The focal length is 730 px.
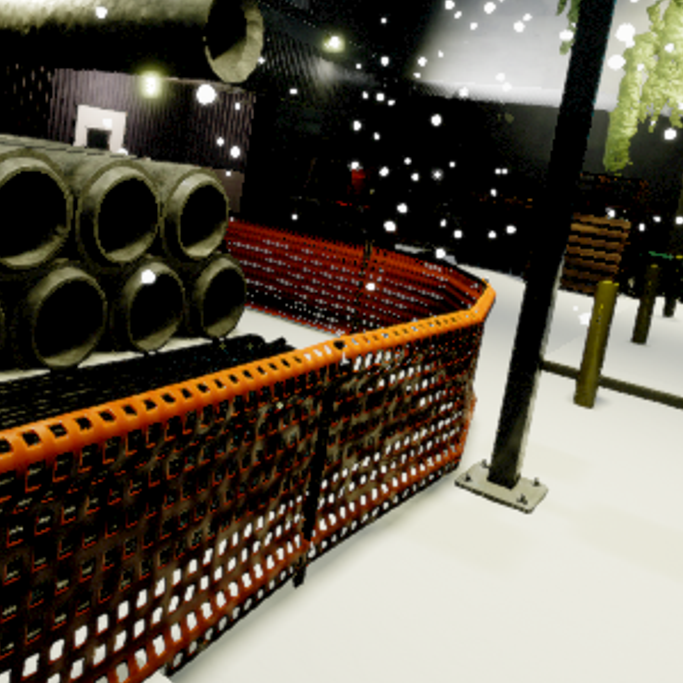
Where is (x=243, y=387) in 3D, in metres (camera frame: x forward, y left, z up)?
(2.87, 0.40, -0.16)

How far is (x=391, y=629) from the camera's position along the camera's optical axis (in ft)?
12.0

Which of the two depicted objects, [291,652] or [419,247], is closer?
[291,652]

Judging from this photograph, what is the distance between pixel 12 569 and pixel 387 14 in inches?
878

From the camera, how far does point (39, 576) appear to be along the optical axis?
219 centimetres

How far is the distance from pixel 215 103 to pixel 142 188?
11750 mm

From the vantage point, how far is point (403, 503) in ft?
16.3

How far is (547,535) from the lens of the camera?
4.97 m

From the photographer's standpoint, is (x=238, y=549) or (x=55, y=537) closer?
(x=55, y=537)

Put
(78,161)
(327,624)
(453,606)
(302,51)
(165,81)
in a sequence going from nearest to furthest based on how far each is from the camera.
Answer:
1. (327,624)
2. (453,606)
3. (78,161)
4. (165,81)
5. (302,51)

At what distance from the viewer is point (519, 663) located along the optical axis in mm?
3648

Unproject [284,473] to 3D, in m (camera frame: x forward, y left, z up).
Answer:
(3.45, 0.28, -0.59)

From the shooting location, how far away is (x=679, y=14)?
18804 mm

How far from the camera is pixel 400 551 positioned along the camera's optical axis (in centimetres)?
438

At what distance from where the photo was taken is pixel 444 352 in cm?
490

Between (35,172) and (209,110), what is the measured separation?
41.9 feet

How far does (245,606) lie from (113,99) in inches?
567

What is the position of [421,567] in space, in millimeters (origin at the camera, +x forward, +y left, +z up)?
(4280, -402, -1198)

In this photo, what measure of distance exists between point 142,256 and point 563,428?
169 inches

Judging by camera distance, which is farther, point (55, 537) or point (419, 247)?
point (419, 247)

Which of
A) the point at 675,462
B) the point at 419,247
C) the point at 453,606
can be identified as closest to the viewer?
the point at 453,606

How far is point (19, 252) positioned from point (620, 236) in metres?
15.0

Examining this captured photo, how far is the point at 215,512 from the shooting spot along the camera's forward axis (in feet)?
9.78
